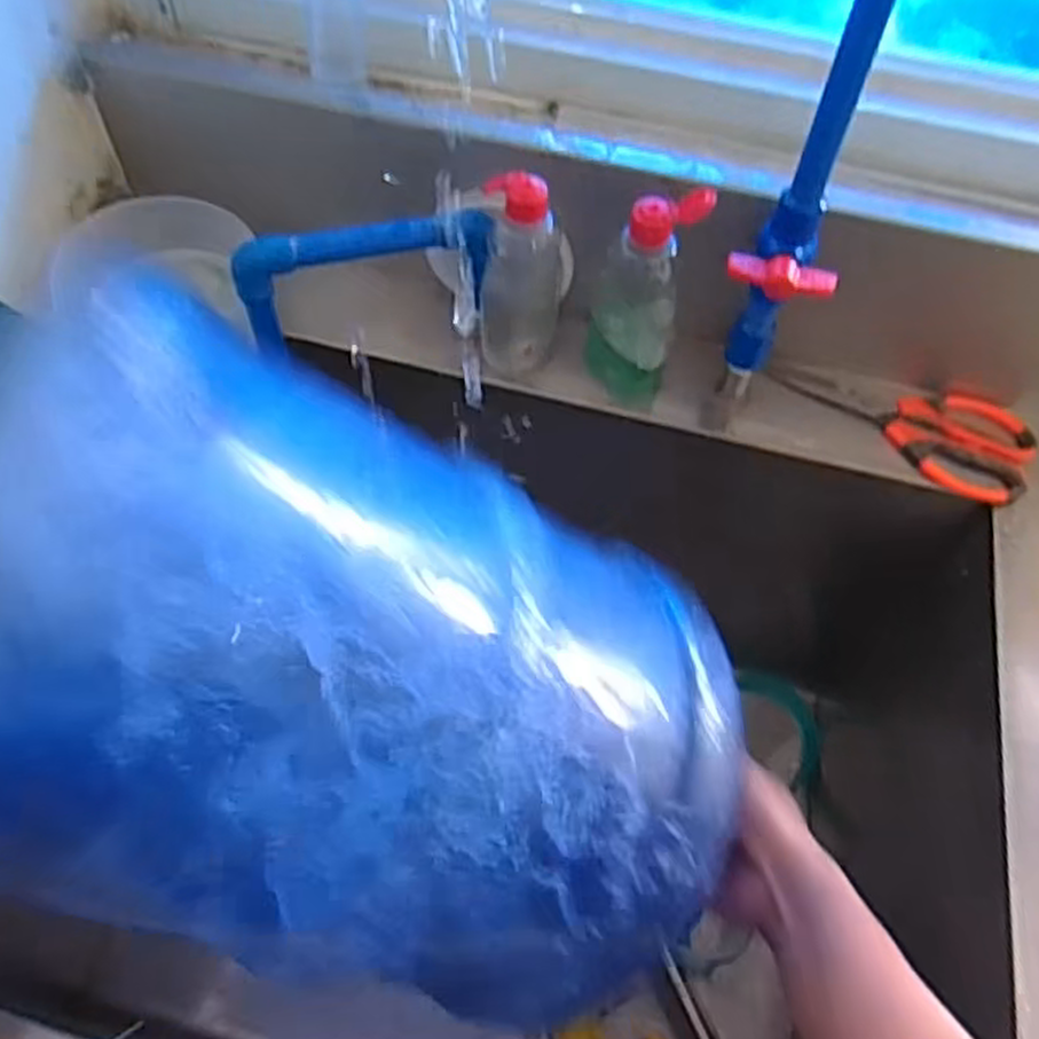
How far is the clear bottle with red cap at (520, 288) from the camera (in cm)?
63.9
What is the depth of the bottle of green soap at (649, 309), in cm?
63.1
